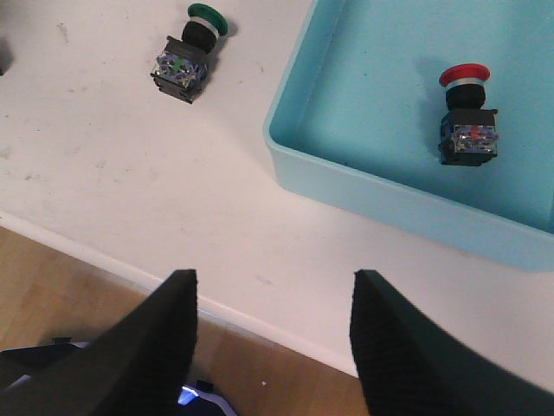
What distance is pixel (301, 217) from the camera at in m?
Answer:
0.345 m.
Need depth of pixel (499, 372) from the camera. In m, please.
Answer:
0.070 m.
Work out how far pixel (434, 212) is from the camera's viewpoint. In m, please.
Answer:
0.268 m.
Let me know whether pixel (217, 354) is farther from the camera than 2 m.
Answer:
No.
How far does pixel (217, 354) sit from pixel (473, 212) in m?
Answer:
0.904 m.
Find the distance between pixel (267, 352) and the camera. In m, please.
Answer:
1.034 m.
